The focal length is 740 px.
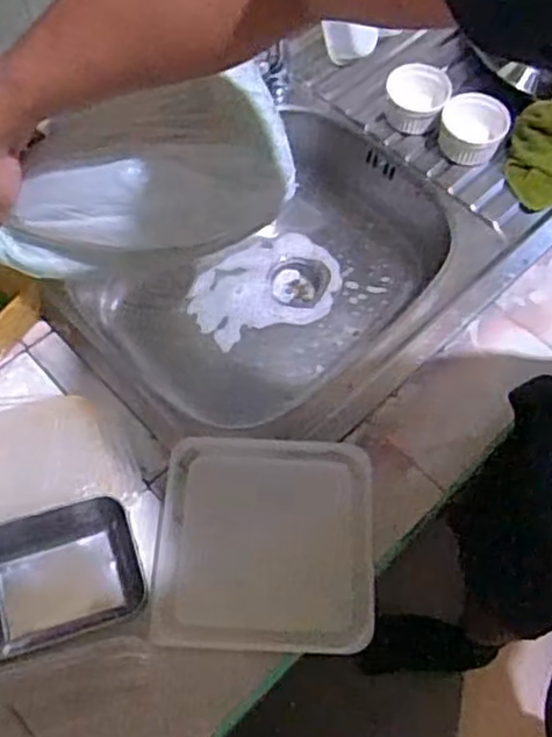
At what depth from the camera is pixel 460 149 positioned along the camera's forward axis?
2.881ft

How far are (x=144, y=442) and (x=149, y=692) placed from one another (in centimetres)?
21.9

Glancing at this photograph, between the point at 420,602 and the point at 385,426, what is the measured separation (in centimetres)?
85.8

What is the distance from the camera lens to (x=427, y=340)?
776 millimetres

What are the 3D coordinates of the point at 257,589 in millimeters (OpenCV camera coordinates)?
(-16, 195, 650)

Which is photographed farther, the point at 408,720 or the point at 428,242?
the point at 408,720

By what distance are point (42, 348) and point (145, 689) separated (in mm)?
349

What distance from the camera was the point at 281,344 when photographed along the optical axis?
3.020ft

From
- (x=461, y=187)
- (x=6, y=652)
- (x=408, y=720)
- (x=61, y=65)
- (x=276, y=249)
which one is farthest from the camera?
(x=408, y=720)

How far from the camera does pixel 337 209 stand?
0.987m

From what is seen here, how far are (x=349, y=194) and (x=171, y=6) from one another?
1.842 feet

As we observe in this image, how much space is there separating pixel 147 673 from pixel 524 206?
2.113 ft

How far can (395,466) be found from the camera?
69.8 centimetres

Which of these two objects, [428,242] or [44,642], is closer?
[44,642]

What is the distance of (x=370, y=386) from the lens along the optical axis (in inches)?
29.49

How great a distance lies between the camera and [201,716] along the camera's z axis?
0.601 metres

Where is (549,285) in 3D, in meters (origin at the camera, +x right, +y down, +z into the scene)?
(0.296, -0.090, 0.804)

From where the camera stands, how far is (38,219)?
59.7cm

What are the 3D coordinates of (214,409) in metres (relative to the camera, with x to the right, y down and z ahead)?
(-0.069, 0.046, 0.834)

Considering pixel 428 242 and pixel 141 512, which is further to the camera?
pixel 428 242

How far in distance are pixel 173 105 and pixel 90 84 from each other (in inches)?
4.94

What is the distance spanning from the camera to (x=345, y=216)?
3.230 feet

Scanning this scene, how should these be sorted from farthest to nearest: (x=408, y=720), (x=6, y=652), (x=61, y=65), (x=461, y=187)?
(x=408, y=720) → (x=461, y=187) → (x=6, y=652) → (x=61, y=65)
